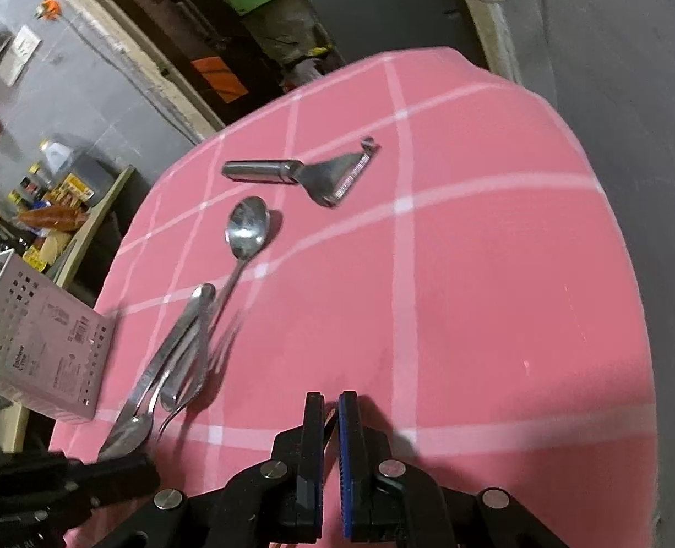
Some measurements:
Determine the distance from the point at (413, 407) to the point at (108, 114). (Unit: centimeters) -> around 91.4 cm
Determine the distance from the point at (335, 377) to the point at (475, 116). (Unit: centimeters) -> around 17.4 cm
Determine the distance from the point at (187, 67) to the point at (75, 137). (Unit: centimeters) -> around 35.0 cm
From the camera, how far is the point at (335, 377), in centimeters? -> around 13.3 cm
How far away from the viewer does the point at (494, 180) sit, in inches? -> around 5.7 in
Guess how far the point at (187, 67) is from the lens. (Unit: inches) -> around 26.9 in
